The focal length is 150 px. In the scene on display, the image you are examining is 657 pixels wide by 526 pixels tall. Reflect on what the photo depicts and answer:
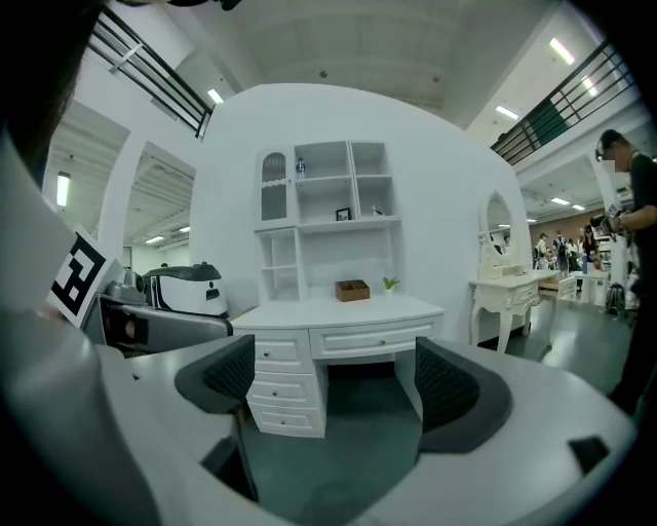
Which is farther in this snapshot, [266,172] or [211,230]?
[211,230]

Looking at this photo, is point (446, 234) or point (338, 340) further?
point (446, 234)

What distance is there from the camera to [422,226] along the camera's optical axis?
3.791 ft

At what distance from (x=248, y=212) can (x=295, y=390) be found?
4.564 feet

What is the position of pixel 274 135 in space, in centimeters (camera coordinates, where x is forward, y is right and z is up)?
(125.6, -56.6, 128.5)

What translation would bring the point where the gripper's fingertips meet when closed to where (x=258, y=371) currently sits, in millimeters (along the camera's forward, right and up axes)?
(491, -331, -455)

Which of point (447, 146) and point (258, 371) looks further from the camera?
point (447, 146)

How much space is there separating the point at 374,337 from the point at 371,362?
0.89m

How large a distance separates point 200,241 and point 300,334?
1503 millimetres

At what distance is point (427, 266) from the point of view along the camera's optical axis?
3.780ft

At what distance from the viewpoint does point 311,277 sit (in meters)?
1.21

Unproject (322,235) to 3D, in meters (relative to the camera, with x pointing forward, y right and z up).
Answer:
(1.207, -0.062, 0.210)

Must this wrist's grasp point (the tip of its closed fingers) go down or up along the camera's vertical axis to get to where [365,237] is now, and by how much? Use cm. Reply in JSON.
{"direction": "up", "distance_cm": 24.8}

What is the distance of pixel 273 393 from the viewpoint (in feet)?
1.95

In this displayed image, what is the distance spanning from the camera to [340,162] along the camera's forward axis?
46.21 inches

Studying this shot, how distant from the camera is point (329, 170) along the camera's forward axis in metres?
1.18

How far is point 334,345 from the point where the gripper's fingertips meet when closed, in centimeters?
57.0

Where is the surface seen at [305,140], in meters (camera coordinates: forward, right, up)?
(1.226, -0.237, 1.147)

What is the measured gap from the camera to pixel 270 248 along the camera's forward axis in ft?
3.77

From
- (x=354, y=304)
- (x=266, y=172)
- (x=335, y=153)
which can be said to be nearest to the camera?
(x=354, y=304)

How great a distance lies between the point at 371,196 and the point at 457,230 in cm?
83.2

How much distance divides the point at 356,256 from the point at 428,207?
0.76 m

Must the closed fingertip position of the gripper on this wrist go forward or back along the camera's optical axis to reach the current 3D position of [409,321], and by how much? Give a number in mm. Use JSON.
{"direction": "forward", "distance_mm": 482}

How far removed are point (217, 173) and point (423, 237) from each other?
2.13 meters

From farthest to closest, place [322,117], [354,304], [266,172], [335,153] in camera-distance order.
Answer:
1. [322,117]
2. [335,153]
3. [266,172]
4. [354,304]

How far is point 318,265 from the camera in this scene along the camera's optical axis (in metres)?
1.21

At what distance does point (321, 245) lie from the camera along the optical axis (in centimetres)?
120.7
